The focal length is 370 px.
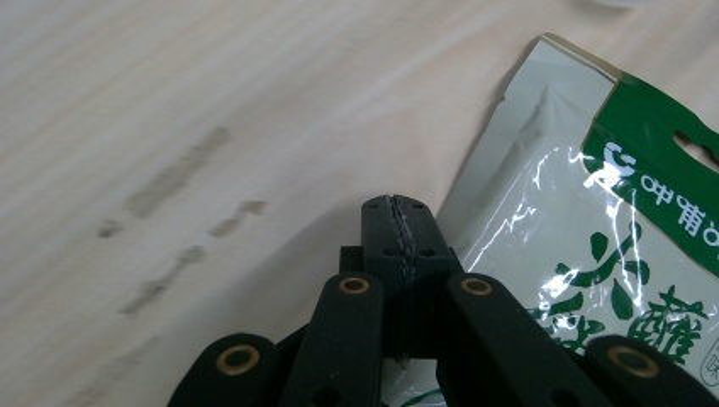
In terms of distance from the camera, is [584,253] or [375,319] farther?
[584,253]

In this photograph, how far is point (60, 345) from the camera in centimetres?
10.8

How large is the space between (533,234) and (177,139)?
0.120 meters

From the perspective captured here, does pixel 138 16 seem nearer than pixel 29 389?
No

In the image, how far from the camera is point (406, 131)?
0.407 ft

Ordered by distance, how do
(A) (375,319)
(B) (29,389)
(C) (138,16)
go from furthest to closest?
(C) (138,16) → (B) (29,389) → (A) (375,319)

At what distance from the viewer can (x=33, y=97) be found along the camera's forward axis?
12.4 cm

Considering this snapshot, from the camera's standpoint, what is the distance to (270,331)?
11.0 centimetres

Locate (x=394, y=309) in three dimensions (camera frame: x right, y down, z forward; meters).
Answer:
(0.007, 0.023, 0.079)

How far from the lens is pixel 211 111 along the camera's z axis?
12.4cm

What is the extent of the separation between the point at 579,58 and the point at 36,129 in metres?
0.188

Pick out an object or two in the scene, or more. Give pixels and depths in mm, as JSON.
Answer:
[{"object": "pouch", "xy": [613, 255], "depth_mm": 116}]

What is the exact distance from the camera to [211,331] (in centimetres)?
11.0

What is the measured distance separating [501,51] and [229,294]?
12.3cm

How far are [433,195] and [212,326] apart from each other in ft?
0.259

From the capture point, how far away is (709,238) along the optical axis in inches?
4.67

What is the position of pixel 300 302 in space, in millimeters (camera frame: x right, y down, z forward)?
(-18, 30, 112)

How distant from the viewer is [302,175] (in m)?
0.120
